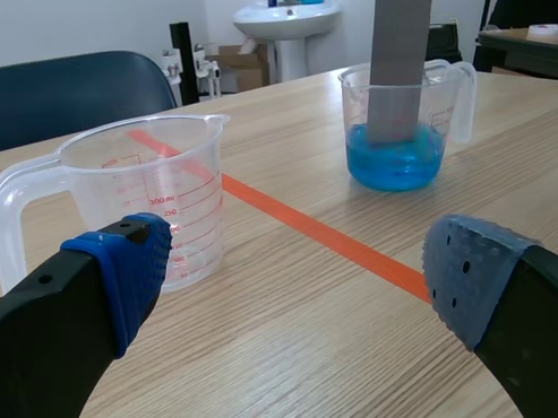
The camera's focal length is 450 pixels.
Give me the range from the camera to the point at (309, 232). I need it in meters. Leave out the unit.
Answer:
0.319
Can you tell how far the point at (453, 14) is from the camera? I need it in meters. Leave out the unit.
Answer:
2.452
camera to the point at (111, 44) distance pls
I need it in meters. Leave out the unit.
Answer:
2.376
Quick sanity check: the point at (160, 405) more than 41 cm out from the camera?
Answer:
No.
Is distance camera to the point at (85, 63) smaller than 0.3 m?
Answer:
No.
